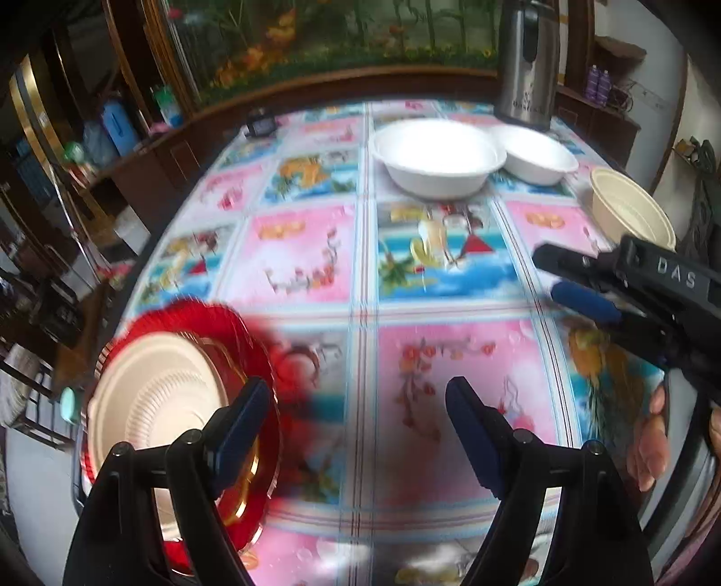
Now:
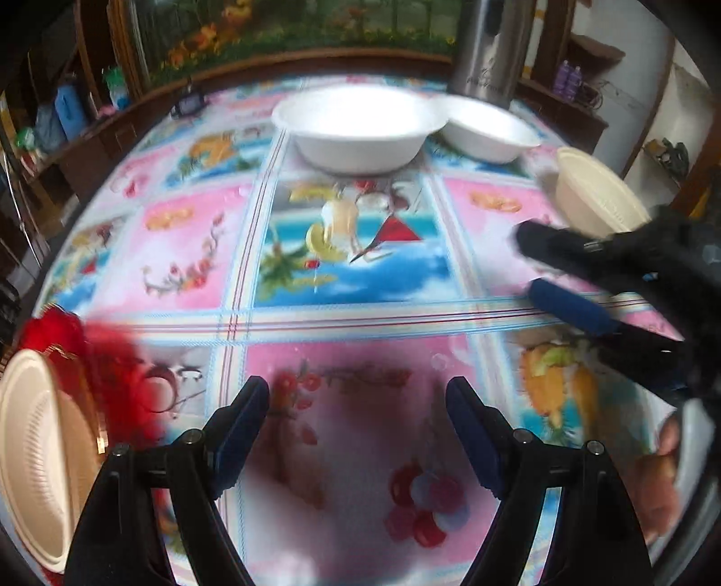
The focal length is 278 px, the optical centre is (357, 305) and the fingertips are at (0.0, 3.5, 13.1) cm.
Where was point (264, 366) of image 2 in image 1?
[394, 343]
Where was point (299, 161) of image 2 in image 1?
[390, 187]
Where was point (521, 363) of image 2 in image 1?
[569, 340]
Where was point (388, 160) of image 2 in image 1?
[463, 189]
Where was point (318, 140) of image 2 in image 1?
[410, 173]
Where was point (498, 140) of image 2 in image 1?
[545, 168]
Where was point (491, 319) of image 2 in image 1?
[547, 309]
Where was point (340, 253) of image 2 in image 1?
[438, 262]
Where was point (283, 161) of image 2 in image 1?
[375, 185]
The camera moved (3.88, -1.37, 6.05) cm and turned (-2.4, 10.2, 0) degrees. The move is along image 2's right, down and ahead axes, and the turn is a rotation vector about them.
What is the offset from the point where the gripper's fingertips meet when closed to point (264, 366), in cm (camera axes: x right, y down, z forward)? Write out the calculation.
Same point in image 1: (394, 343)
Lens distortion: small
Corrected for the turn = (394, 343) rotated by (2.4, -10.2, 0) degrees = (344, 331)
Parallax in x = 344 − 264 = 80 px
Pixels from centre = 344 − 357 = -13 px
Depth = (focal length × move right − pixels from centre × move ahead) / parallax = (278 × 3.88 − (-13) × 6.05) / 80 = (1078.64 − (-78.65)) / 80 = 1157.29 / 80 = 14.5 cm
Right of the camera ≈ -5.1 cm
Down from the camera ≈ 3.4 cm
Offset = (right, down, depth) − fingertips = (-5.1, 3.4, 14.5) − (0.0, 3.5, 13.1) = (-5.1, -0.1, 1.4) cm
Between the fingers? no
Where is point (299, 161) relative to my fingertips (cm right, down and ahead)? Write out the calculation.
Same point in image 1: (390, 187)
Lens distortion: too large to triangulate
Depth by eye ≈ 23.3 cm
Right of the camera ≈ -5.5 cm
Down from the camera ≈ -13.5 cm
Offset = (right, down, depth) − fingertips = (-5.5, -13.5, 23.3) − (0.0, 3.5, 13.1) = (-5.5, -17.0, 10.2) cm
Between the fingers? no
